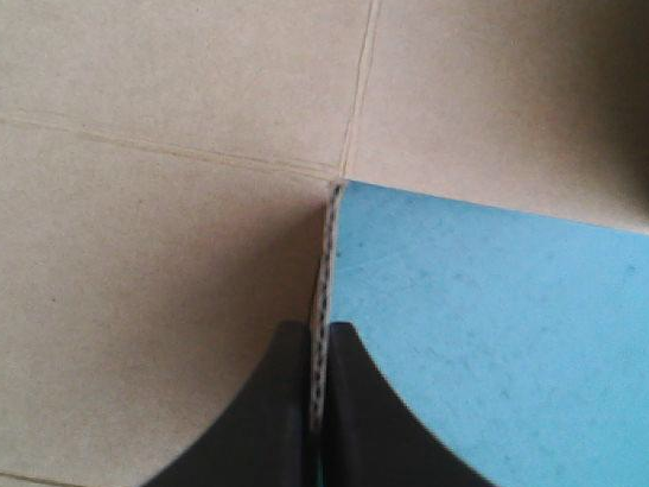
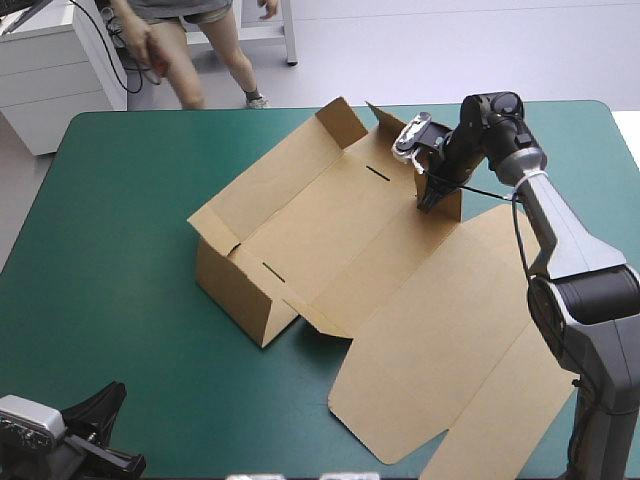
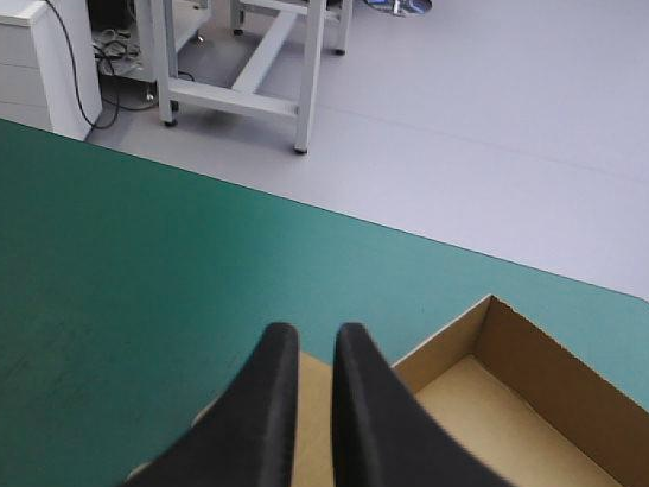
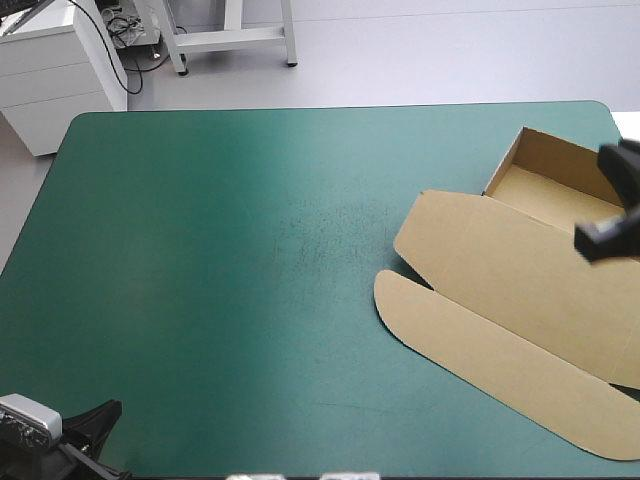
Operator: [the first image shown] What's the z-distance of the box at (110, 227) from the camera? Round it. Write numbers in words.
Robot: Twenty centimetres.
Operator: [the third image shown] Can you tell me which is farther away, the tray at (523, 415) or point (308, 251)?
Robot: Point (308, 251).
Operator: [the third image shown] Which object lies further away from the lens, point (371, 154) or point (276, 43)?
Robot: Point (276, 43).
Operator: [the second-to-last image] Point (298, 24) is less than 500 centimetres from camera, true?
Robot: Yes.
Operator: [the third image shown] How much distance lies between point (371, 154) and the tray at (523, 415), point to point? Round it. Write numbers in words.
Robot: One hundred sixty centimetres.
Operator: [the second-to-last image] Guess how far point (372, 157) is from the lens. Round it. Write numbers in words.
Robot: Two hundred sixteen centimetres.
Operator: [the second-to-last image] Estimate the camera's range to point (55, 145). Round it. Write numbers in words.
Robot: Ninety-one centimetres.
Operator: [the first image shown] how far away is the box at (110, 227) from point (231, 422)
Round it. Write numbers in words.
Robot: Fourteen centimetres.
